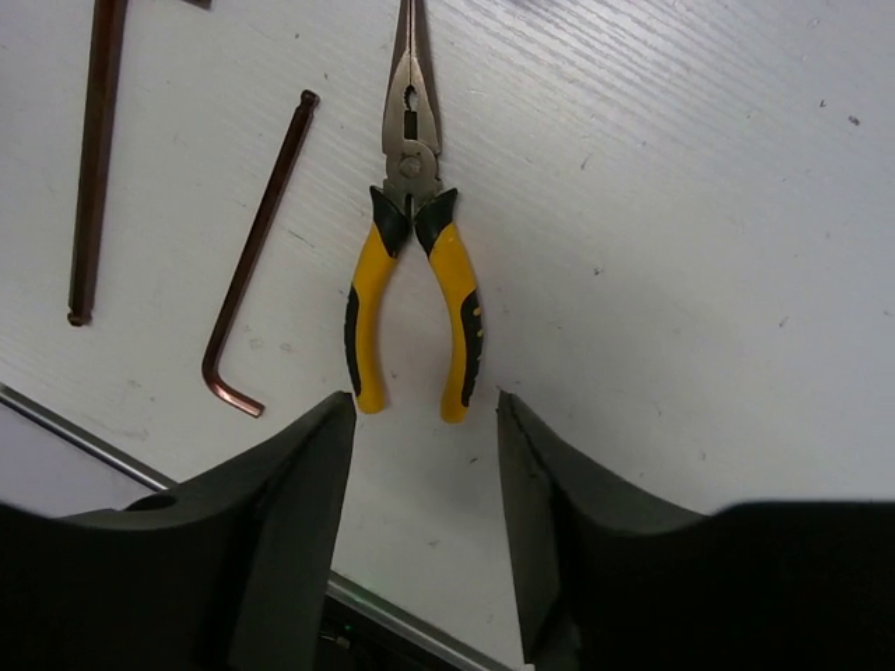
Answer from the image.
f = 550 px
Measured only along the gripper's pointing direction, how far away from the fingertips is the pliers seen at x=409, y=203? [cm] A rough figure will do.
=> 9
